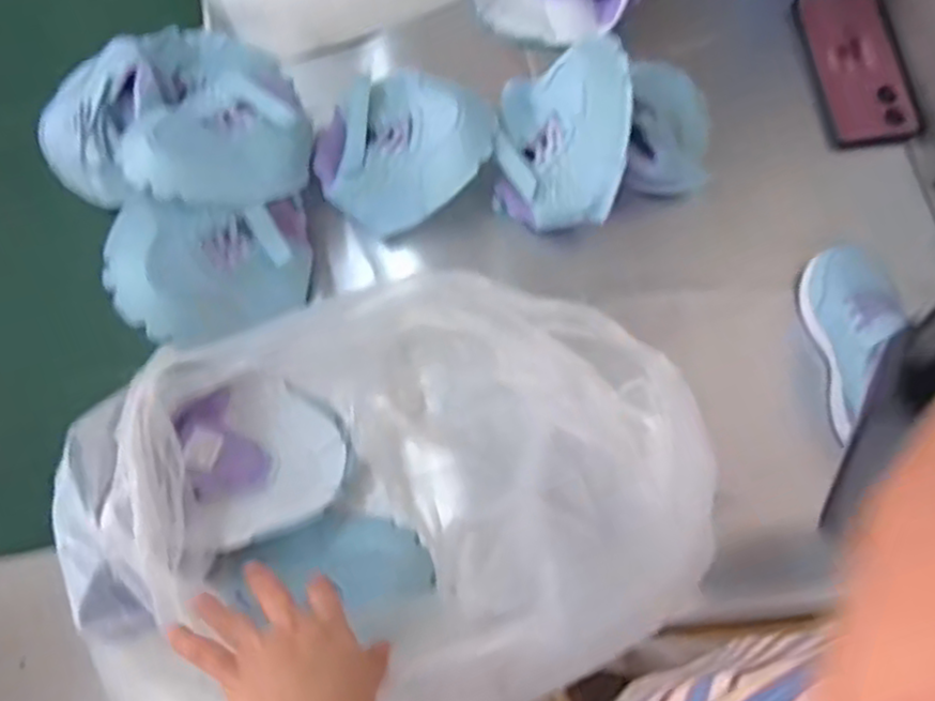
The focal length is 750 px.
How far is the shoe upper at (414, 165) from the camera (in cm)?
67.2
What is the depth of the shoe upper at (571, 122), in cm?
62.8
